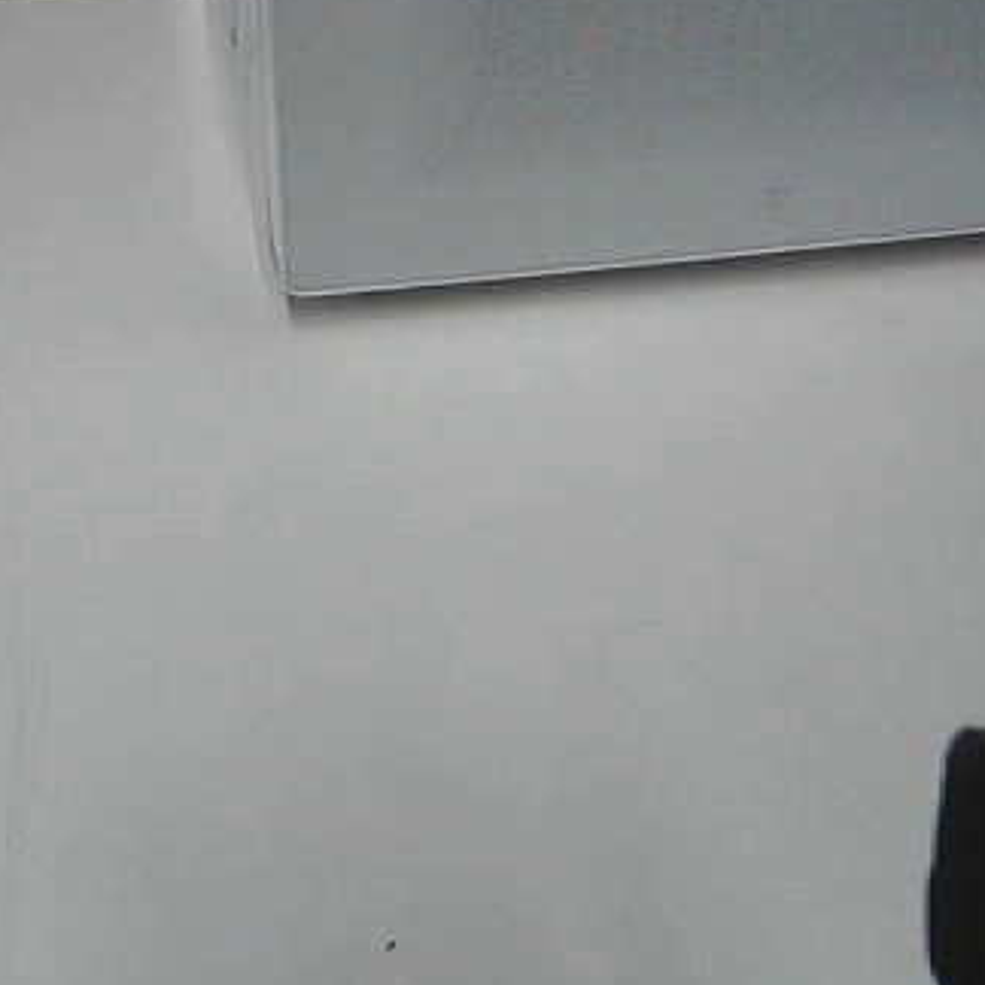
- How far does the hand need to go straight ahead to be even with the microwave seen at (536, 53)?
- 15.0 in
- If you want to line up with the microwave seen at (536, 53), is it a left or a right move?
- Right
